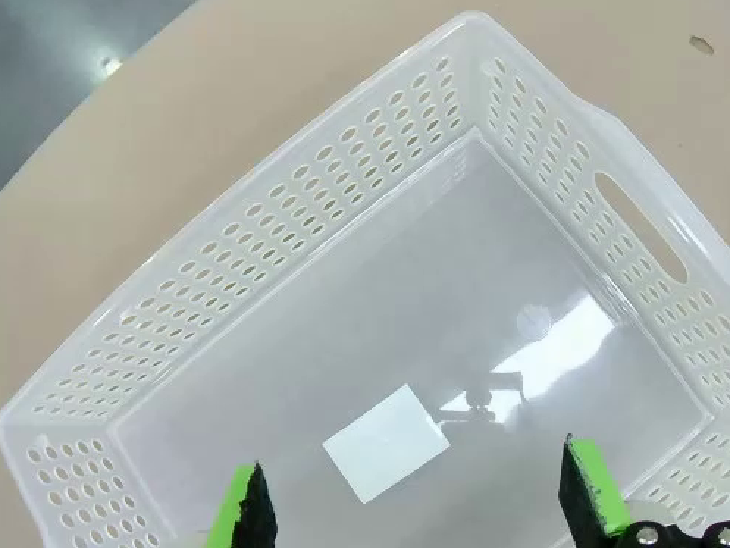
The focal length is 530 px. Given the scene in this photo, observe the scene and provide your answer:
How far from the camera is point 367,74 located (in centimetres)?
27.5

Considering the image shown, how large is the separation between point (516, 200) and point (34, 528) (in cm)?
35.2

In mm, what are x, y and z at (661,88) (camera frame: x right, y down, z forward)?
(154, -100, 239)

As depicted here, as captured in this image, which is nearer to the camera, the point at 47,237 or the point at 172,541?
the point at 172,541

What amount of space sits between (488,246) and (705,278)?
0.11m

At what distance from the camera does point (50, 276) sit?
11.77 inches

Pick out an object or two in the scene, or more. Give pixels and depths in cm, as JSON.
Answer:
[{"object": "basket", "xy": [367, 160], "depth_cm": 22.5}]

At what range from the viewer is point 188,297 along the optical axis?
22.6 centimetres

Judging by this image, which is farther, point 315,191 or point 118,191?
point 118,191

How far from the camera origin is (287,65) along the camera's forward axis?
28.7 cm

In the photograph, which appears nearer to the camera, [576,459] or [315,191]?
[576,459]

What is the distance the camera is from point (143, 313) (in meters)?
0.21

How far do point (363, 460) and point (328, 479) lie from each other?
2.0 centimetres

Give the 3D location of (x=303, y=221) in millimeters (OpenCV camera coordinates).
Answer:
(-27, -23, 234)

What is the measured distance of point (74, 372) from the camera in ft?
0.70

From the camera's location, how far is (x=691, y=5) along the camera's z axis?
0.24m

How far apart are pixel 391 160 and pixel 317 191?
0.04m

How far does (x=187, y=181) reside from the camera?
28.7 cm
